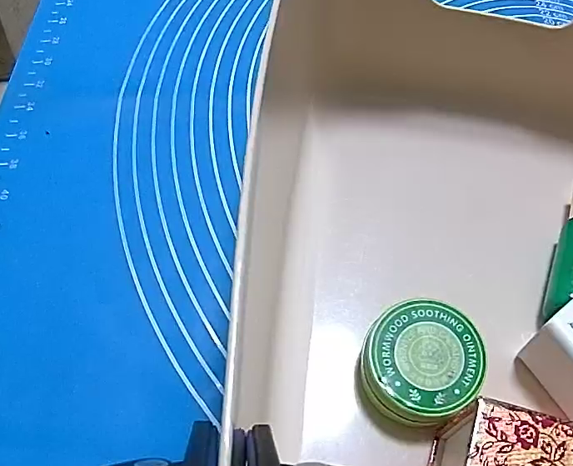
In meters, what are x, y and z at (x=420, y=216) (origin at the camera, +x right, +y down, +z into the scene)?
(0.063, -0.008, 0.287)

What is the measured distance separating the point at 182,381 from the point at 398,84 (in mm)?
182

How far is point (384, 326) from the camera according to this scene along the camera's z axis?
0.742 ft

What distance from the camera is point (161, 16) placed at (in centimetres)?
36.0

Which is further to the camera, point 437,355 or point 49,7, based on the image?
point 49,7

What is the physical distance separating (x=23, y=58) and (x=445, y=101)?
24.2cm

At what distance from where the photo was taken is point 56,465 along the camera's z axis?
21.8 centimetres

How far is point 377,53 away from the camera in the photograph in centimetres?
29.9

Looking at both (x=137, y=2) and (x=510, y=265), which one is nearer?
(x=510, y=265)

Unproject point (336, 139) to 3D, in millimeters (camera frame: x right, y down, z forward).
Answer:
(25, -46, 306)

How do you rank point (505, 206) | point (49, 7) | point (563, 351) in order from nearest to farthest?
point (563, 351) → point (505, 206) → point (49, 7)

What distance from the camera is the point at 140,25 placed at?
35.5 cm

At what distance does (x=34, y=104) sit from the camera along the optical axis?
1.043 ft

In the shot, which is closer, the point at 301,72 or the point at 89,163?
the point at 301,72

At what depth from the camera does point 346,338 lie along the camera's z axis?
0.251m

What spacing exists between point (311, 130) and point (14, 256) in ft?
0.501

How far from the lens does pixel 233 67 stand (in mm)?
337

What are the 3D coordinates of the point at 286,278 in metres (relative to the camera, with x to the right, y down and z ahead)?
(0.000, 0.019, 0.253)

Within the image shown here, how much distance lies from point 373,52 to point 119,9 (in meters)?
0.168

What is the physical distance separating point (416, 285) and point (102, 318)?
0.447 feet

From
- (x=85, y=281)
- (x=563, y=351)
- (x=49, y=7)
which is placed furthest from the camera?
(x=49, y=7)

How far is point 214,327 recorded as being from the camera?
25.4 cm

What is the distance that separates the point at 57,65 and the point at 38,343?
0.173m
